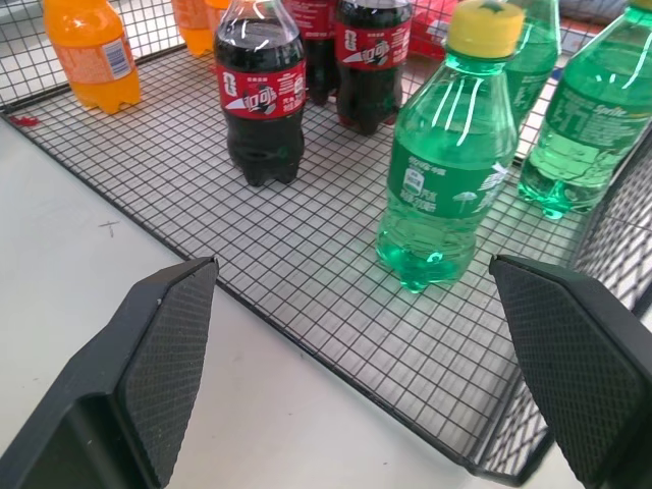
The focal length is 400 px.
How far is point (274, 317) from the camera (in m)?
0.249
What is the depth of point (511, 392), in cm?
22.2
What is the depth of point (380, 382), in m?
0.224
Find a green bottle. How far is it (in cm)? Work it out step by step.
Position in the image: (448, 172)
Edges: (396, 124), (509, 165)
Apparent size = sqrt((509 - 396)^2 + (165 - 124)^2) = 120 px
Actual size ≈ 6.0 cm
Distance from the camera = focal length * actual size / apparent size = 400 * 6.0 / 120 = 20.0 cm
